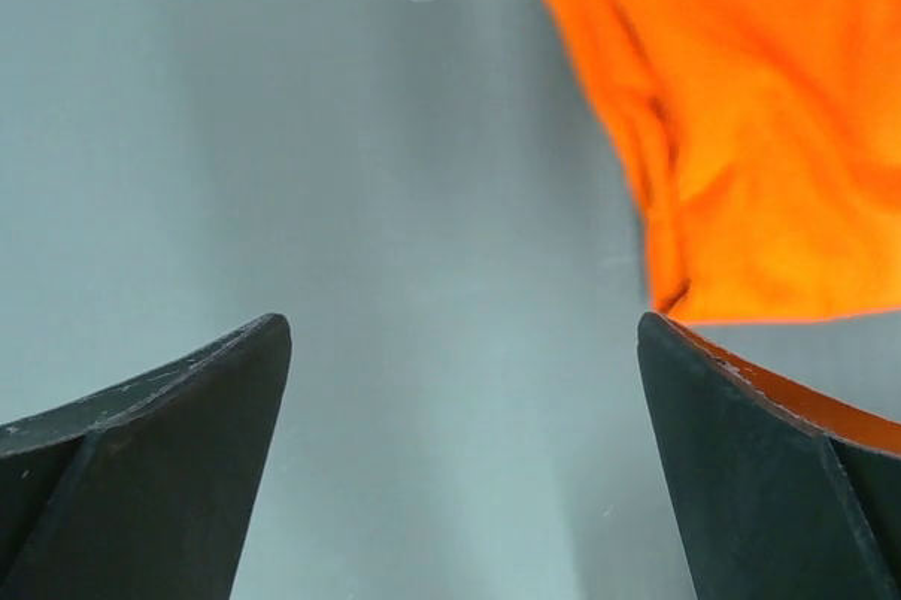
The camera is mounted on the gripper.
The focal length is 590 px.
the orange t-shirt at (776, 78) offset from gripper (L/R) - 4.3 inches to the right
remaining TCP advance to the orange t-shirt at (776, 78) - 3.7 inches
